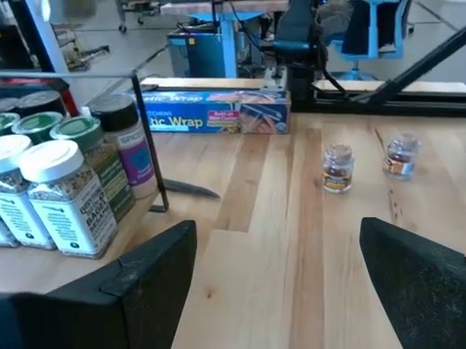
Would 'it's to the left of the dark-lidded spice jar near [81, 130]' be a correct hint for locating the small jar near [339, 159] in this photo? no
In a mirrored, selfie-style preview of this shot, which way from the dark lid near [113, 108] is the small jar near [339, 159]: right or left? left
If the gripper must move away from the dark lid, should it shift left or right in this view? right
